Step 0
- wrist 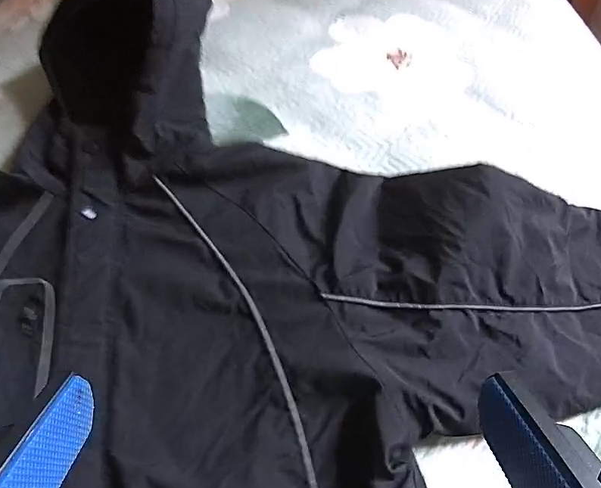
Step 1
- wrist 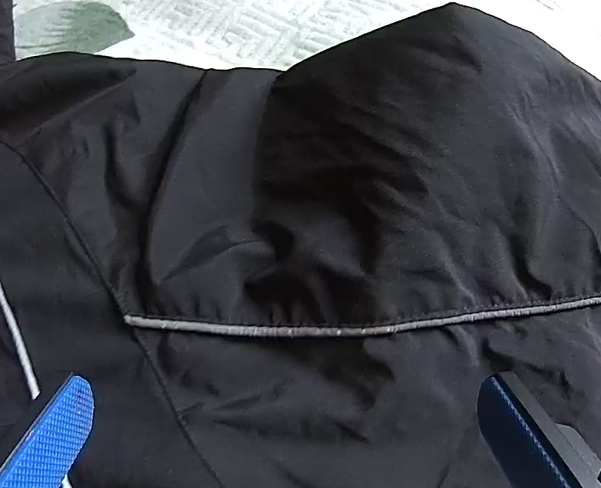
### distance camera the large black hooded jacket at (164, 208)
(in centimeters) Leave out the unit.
19.0

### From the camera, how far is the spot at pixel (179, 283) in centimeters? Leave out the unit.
17.7

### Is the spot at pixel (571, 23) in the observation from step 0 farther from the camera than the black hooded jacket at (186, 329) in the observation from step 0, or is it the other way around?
spot at pixel (571, 23) in the observation from step 0

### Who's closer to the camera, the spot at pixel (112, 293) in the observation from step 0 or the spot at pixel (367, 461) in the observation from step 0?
spot at pixel (367, 461) in the observation from step 0

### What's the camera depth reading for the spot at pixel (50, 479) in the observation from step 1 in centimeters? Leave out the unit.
8.2

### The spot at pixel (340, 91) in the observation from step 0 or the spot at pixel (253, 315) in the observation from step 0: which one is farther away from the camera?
spot at pixel (340, 91) in the observation from step 0

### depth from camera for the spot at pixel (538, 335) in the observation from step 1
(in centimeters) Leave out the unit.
16.9

